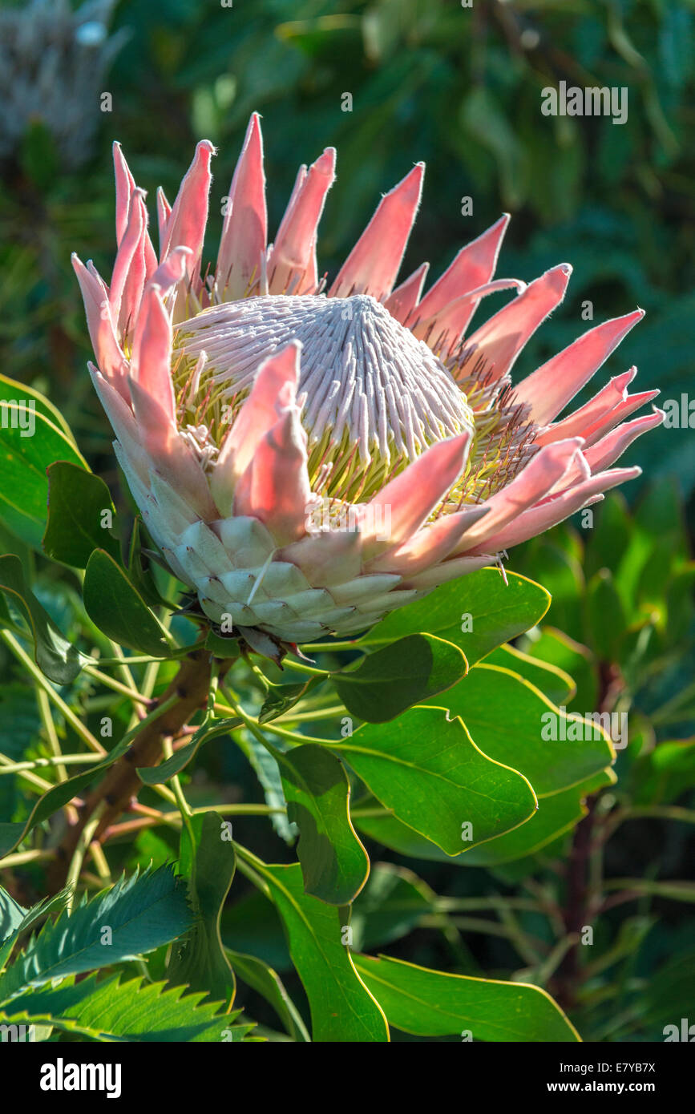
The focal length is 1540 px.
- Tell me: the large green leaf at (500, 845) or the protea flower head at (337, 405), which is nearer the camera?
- I'd say the protea flower head.
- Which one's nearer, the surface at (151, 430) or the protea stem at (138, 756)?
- The surface at (151, 430) is nearer the lens.
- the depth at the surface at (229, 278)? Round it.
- Roughly 19 inches.
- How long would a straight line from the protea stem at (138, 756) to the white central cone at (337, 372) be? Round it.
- About 5 inches, straight-line.
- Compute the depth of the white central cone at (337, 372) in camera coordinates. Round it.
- Around 17 inches.
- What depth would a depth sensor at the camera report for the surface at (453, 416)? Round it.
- Its depth is about 17 inches.
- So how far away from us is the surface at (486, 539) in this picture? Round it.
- It's roughly 16 inches from the lens.
